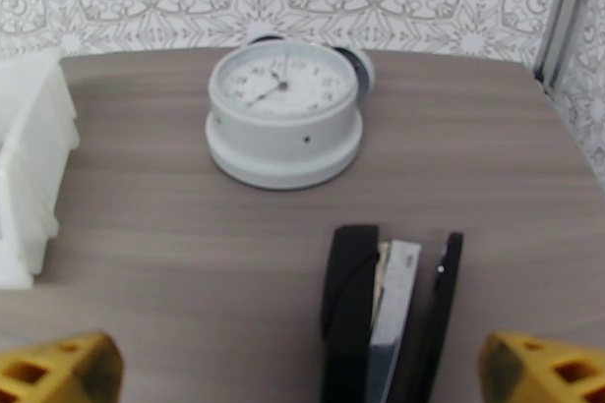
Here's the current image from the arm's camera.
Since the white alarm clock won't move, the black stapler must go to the left in the image to meet it.
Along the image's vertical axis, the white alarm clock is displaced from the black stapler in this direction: up.
